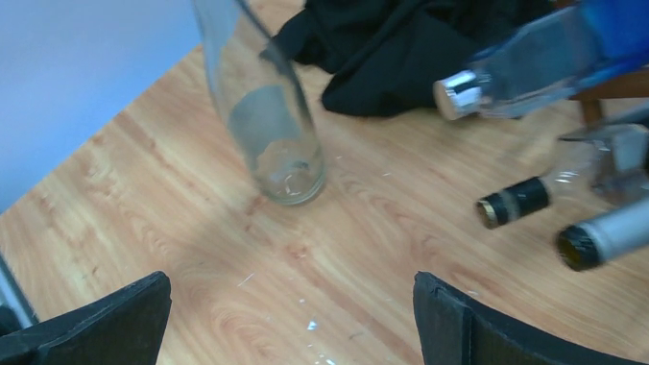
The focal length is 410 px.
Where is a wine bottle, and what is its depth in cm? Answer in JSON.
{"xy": [594, 172], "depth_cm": 31.9}
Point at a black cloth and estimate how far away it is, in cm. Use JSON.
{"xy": [391, 45], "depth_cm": 49.5}
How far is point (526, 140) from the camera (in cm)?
45.5
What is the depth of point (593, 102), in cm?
36.9
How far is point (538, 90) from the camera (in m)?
0.308
